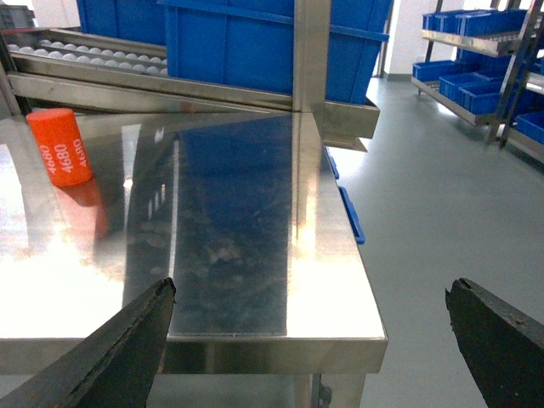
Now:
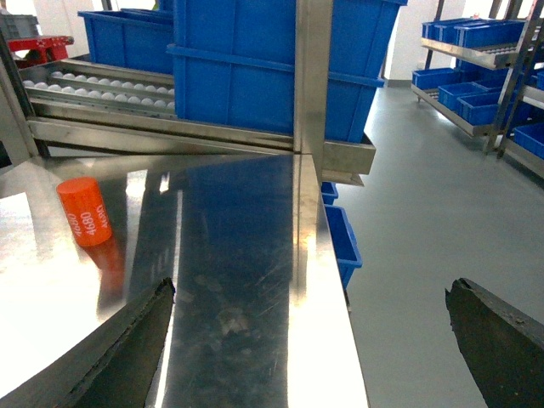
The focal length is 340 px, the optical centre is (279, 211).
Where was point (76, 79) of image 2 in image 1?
[66, 47]
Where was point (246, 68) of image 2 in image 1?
[243, 21]
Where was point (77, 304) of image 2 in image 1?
[45, 235]
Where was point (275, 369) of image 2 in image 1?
[272, 294]
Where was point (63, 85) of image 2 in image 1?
[50, 50]
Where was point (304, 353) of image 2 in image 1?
[306, 278]
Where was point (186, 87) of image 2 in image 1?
[179, 43]
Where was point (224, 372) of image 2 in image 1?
[211, 297]
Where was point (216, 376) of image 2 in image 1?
[201, 300]
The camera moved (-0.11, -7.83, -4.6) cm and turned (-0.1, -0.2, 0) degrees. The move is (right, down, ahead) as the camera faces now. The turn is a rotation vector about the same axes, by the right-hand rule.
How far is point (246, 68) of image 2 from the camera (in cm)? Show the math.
In image 1: (243, 21)
Lens distortion: small
With the camera's turn undone = (243, 21) rotated by (0.1, 0.2, 0) degrees = (244, 20)
Parallax in y = 20 − 68 = -48 px
Pixels from centre = 20 − 211 = -191 px
Depth = (focal length × move down − pixels from centre × move ahead) / parallax = (340 × (-7.83) − (-191) × (-4.6)) / (-48) = (-2662.2 − 878.6) / (-48) = -3540.8 / (-48) = 73.8 cm
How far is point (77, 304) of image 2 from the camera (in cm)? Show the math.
In image 1: (45, 235)
Lens distortion: small
With the camera's turn undone = (45, 235) rotated by (0.1, 0.2, 0) degrees = (47, 234)
Parallax in y = 234 − 304 = -70 px
Pixels from centre = 234 − 211 = 23 px
Depth = (focal length × move down − pixels from centre × move ahead) / parallax = (340 × (-7.83) − 23 × (-4.6)) / (-70) = (-2662.2 − (-105.8)) / (-70) = -2556.4 / (-70) = 36.5 cm
